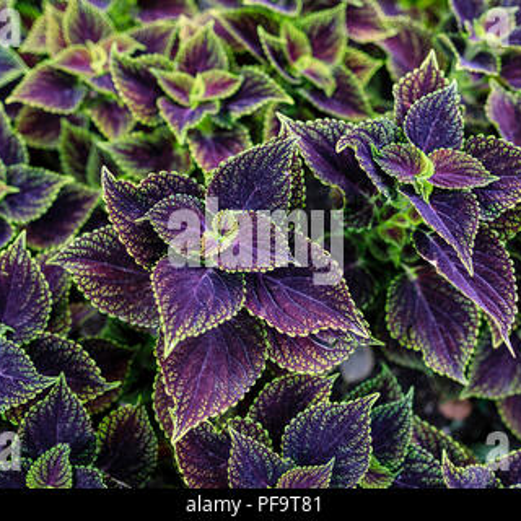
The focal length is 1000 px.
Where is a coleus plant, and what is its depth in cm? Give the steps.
Pixel: (220, 280)
Endpoints: (103, 192), (344, 359)
Size in pixels = √((344 - 103)² + (359 - 192)²) = 293 px
True size ≈ 15.7 cm
Distance from the camera = focal length × true size / size in pixels = 1000 × 15.7 / 293 = 53.6 cm
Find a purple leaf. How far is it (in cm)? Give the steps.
Pixel: (212, 372)
Endpoints: (173, 438), (258, 324)
Size in pixels = √((258 - 173)² + (438 - 324)²) = 142 px
True size ≈ 7.6 cm
Distance from the camera = focal length × true size / size in pixels = 1000 × 7.6 / 142 = 53.5 cm
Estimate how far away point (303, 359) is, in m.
0.55
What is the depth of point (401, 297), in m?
0.62
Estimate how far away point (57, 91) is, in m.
0.68
